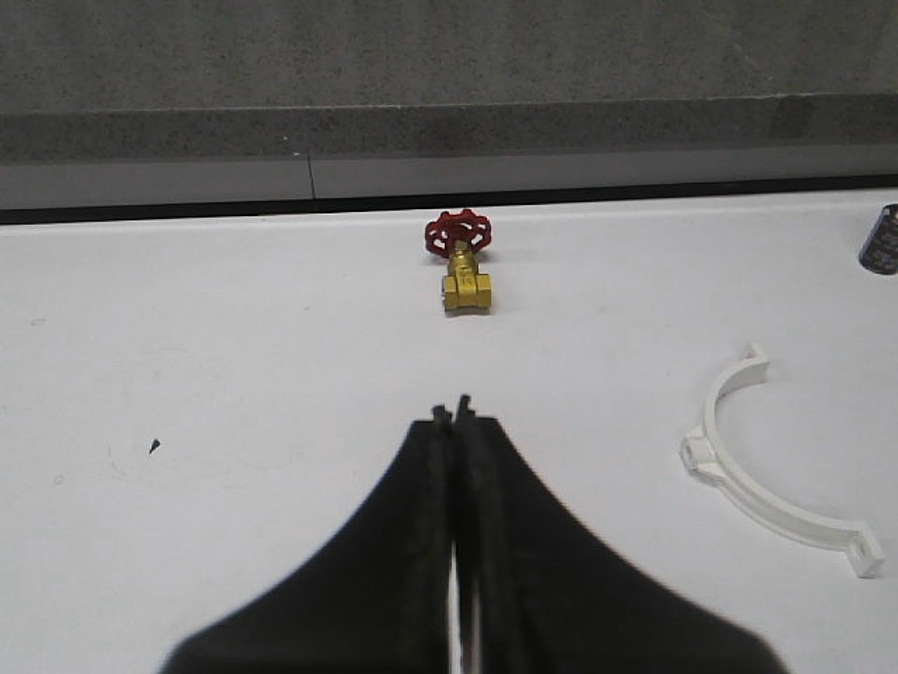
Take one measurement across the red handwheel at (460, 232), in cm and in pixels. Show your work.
Physical span ≈ 4.9 cm
Edges: (426, 237), (490, 229)
Apparent span = √((490 − 426)² + (237 − 229)²) = 64 px
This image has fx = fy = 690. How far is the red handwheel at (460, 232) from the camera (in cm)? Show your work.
Depth = focal length × physical span / apparent span = 690 × 4.9 / 64 = 52.8 cm
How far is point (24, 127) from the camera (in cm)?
51.1
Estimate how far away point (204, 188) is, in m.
0.57
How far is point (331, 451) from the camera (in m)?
0.41
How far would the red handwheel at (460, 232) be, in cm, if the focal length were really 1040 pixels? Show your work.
Depth = focal length × physical span / apparent span = 1040 × 4.9 / 64 = 79.6 cm
